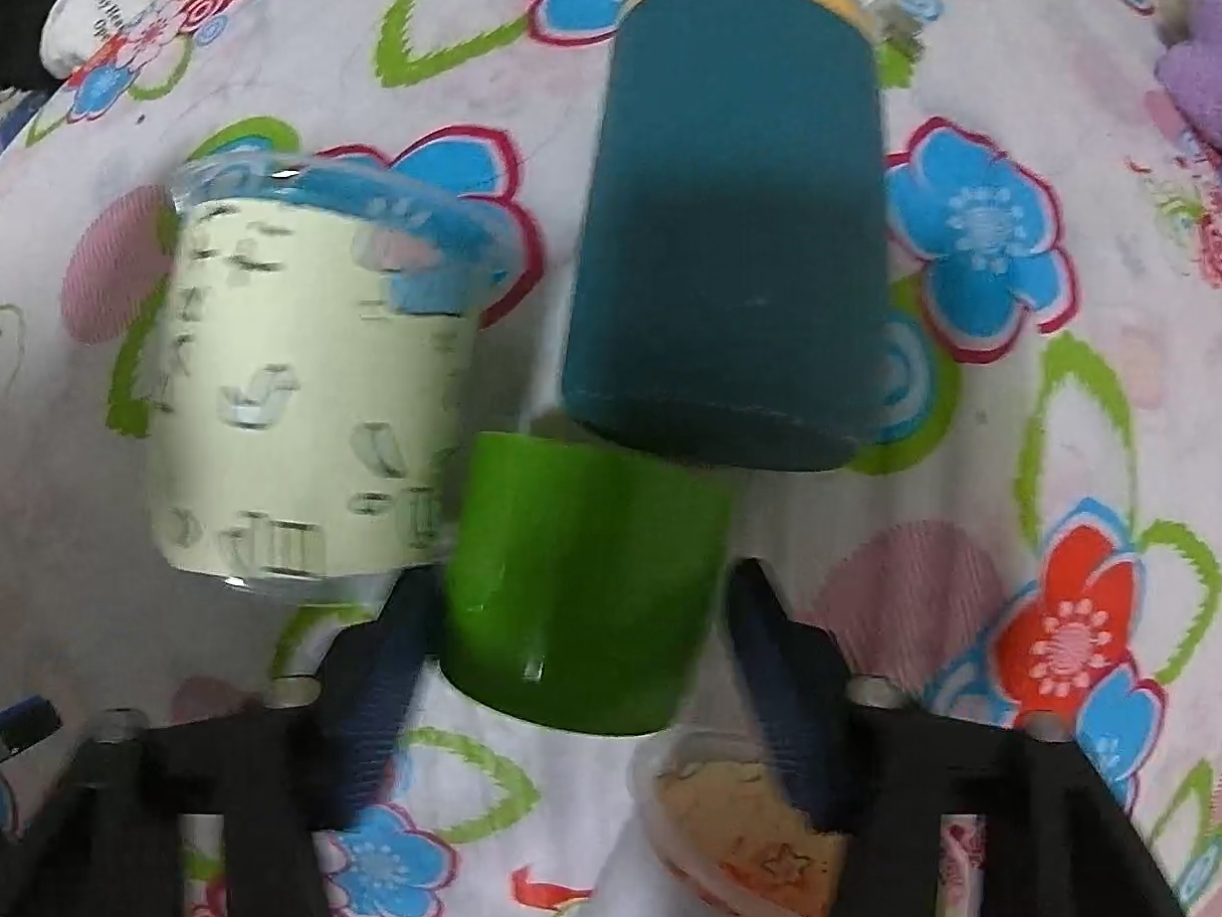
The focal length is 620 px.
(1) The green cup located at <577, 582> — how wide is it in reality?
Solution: 4.8 cm
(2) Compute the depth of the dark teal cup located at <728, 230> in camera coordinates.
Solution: 9.9 cm
